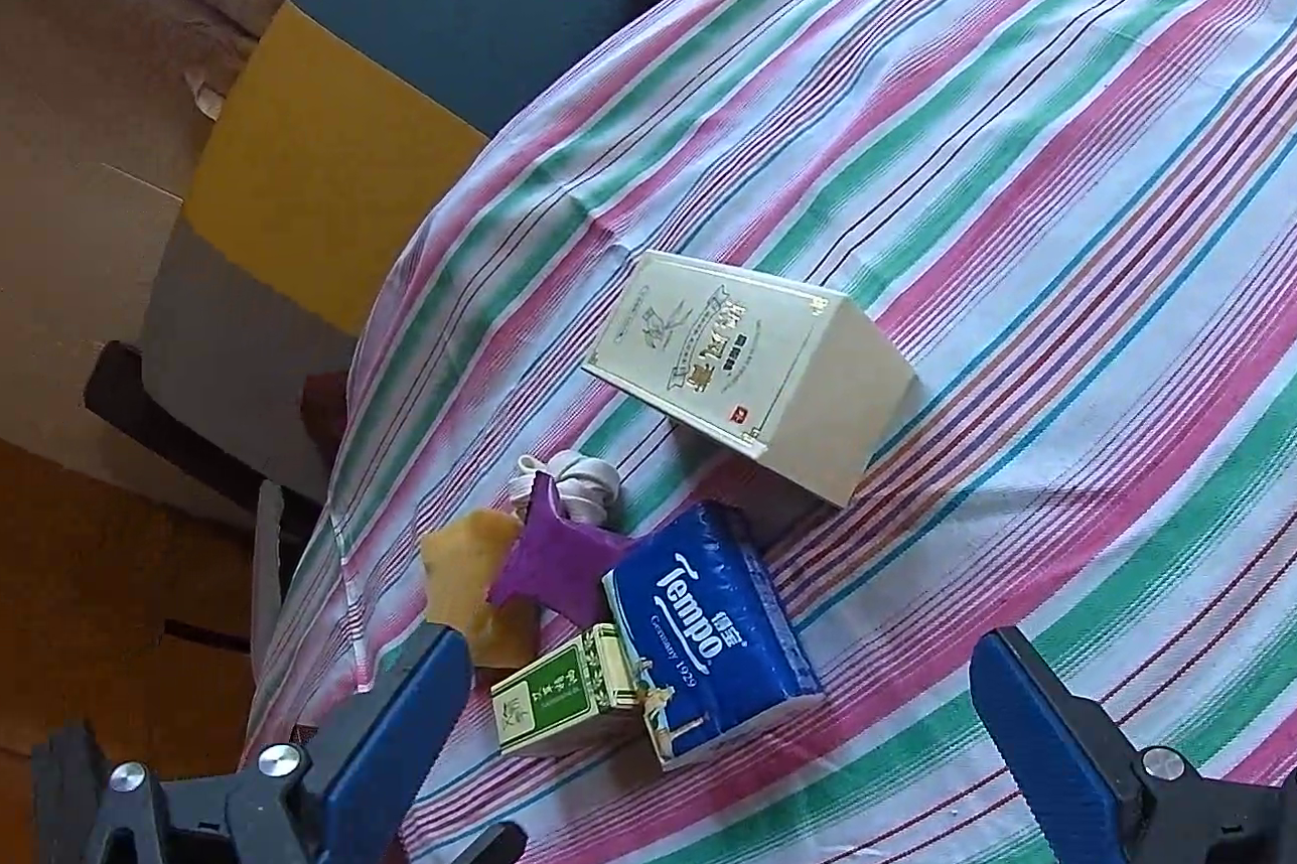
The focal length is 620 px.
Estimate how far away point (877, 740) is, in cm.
16.0
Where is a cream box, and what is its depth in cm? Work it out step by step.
Position in the image: (776, 369)
Opposite edges: (713, 437), (795, 282)
Span in pixels = √((795 − 713)² + (437 − 282)²) = 175 px
True span ≈ 4.9 cm
Distance = focal length × true span / span in pixels = 620 × 4.9 / 175 = 17.4 cm
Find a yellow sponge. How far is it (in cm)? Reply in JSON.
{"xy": [463, 555], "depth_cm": 26.6}
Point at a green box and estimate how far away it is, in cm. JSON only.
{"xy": [575, 696], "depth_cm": 19.8}
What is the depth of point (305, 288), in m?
0.772
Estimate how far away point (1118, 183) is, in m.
0.161
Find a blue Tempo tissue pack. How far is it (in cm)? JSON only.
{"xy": [715, 656], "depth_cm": 17.3}
